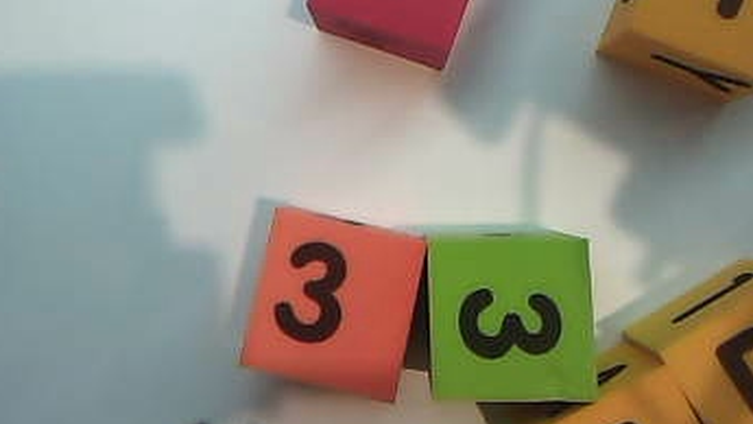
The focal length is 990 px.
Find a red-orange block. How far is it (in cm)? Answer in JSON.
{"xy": [337, 285], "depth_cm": 31.6}
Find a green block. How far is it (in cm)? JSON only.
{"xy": [492, 285], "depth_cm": 31.3}
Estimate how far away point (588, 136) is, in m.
0.366
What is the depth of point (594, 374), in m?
0.307
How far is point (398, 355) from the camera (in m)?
0.312
